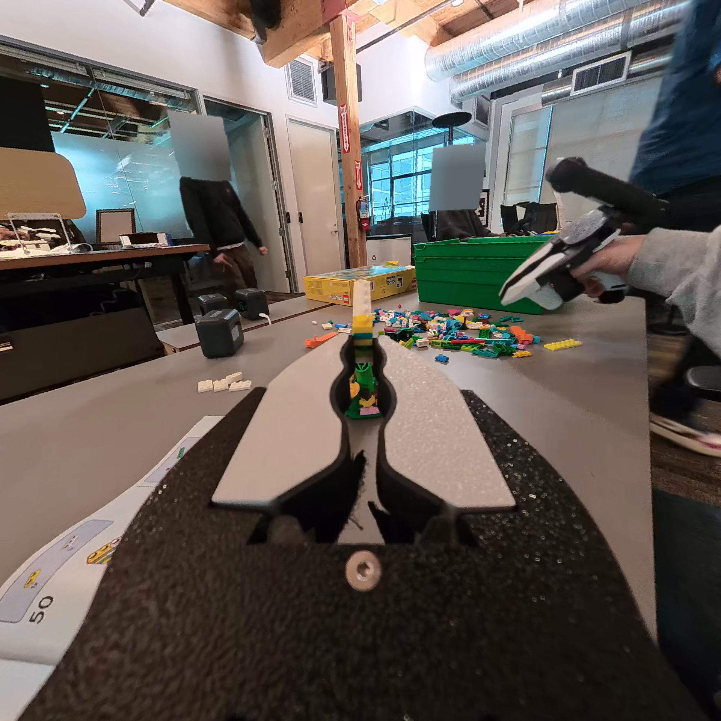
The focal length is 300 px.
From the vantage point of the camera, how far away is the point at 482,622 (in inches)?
1.73

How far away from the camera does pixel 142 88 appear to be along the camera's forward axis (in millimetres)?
3057

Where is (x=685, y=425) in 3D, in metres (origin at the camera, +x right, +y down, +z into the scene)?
(1.434, 0.288, 1.336)

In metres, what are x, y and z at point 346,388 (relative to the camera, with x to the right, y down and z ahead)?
(-0.005, 0.010, 0.103)

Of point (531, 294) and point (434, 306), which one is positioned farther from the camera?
point (434, 306)

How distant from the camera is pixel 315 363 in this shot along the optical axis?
0.350 ft

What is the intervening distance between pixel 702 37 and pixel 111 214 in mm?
3109

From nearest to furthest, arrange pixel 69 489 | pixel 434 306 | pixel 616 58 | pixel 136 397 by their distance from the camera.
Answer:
1. pixel 69 489
2. pixel 136 397
3. pixel 434 306
4. pixel 616 58

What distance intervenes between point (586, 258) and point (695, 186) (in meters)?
1.154

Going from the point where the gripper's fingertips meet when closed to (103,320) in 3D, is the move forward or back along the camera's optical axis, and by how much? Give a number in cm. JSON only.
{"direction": "forward", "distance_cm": 37.8}

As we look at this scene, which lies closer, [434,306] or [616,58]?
[434,306]

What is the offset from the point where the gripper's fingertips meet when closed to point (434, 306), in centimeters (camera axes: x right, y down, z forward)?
(16.4, -11.0, 52.9)

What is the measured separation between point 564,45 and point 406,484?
19.902ft

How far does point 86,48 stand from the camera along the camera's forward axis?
8.692 feet

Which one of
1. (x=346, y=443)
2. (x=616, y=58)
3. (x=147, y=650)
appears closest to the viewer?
(x=147, y=650)

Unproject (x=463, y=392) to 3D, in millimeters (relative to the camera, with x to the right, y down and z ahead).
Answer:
(32, 10, 94)

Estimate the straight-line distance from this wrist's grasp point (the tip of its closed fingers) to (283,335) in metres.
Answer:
0.433

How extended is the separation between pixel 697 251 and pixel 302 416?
17.79 inches

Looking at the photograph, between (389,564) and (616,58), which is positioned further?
(616,58)

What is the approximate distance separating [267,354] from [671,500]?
0.528 m

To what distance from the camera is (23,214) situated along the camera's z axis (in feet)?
3.802

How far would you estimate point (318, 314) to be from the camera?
0.677 metres

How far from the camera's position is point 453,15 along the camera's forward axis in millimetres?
4083

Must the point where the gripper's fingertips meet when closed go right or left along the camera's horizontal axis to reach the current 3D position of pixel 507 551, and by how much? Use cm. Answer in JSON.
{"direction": "right", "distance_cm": 2.6}

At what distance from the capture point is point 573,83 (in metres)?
4.872

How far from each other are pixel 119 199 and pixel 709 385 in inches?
169.14

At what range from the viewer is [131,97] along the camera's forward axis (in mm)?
3029
